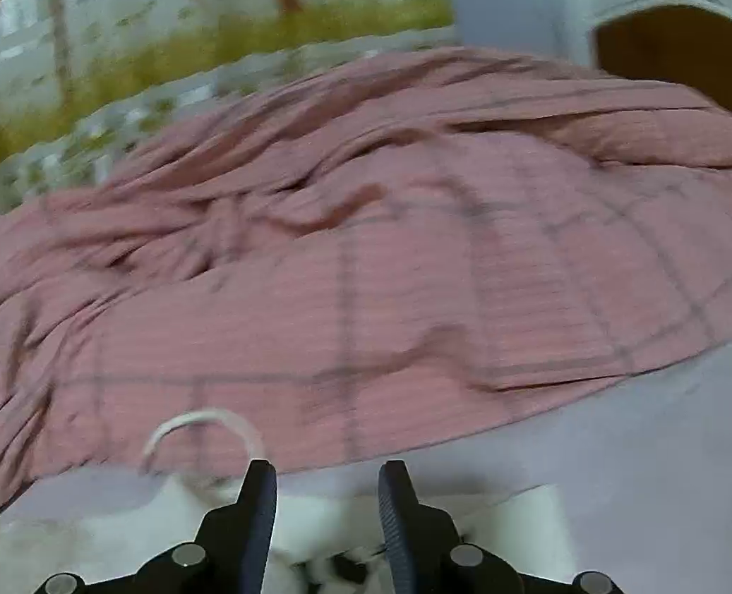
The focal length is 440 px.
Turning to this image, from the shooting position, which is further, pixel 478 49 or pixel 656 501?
pixel 478 49

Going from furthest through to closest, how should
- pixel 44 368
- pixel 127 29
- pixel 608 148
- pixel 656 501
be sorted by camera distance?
pixel 127 29 > pixel 608 148 > pixel 44 368 > pixel 656 501

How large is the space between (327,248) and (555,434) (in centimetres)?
21.3

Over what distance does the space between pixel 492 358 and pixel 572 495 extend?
11.2 centimetres

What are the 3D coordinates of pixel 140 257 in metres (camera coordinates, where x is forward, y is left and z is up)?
(0.450, 0.254, 0.052)

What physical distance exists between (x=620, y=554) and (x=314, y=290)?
0.27 meters

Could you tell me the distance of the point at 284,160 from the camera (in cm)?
46.1

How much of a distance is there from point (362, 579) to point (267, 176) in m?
0.40

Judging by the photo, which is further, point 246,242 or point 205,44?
point 205,44

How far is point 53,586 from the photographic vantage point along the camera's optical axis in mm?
53

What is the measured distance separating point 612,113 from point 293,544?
56.3 cm

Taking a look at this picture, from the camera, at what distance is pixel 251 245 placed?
1.341ft

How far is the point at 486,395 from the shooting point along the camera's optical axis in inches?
11.94

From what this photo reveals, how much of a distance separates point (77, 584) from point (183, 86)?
2.685ft

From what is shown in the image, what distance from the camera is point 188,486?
0.826ft

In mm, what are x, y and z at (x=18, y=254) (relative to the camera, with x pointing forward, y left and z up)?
(386, 399, 67)

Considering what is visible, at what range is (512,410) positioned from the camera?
0.30 m

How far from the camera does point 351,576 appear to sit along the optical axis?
20.9cm

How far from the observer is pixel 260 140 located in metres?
0.45

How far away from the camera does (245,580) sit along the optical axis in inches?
2.75

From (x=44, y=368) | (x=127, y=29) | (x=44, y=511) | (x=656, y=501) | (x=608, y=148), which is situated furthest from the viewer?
(x=127, y=29)

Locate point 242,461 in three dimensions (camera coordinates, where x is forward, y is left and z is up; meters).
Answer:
(0.287, 0.088, -0.117)

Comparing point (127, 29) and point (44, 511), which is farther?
point (127, 29)
